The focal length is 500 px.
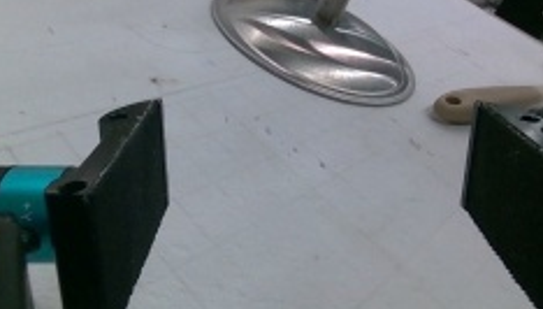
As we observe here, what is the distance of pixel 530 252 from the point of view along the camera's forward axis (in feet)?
0.28

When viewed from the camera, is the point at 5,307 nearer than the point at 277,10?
Yes

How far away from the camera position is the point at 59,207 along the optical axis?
0.07 m

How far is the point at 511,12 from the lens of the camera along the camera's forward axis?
264.0 centimetres

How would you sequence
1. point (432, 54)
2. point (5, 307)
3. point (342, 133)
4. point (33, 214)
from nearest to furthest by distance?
point (5, 307), point (33, 214), point (342, 133), point (432, 54)

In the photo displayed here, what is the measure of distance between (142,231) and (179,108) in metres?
0.15

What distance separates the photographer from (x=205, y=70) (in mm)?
263

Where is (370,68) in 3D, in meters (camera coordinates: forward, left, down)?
(0.329, -0.065, -0.057)

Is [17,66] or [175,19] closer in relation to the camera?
[17,66]

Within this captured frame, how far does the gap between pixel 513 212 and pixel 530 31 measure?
9.687 feet

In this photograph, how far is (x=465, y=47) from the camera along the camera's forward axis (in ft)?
1.50

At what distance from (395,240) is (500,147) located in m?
0.13

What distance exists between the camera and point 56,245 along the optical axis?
7.0 centimetres

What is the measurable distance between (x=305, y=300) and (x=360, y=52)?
21.2cm

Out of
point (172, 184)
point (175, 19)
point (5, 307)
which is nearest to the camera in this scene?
point (5, 307)

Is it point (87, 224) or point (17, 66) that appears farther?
point (17, 66)

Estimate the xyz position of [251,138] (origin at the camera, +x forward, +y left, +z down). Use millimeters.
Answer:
(233, 9, -8)

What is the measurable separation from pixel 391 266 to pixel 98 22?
189 millimetres

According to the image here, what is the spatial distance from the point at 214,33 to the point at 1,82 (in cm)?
13.2

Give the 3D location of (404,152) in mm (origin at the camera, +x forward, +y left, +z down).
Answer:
(274, -72, -2)

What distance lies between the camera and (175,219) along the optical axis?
0.591 feet

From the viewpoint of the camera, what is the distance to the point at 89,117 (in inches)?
8.00

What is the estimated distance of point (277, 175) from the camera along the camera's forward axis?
8.62 inches
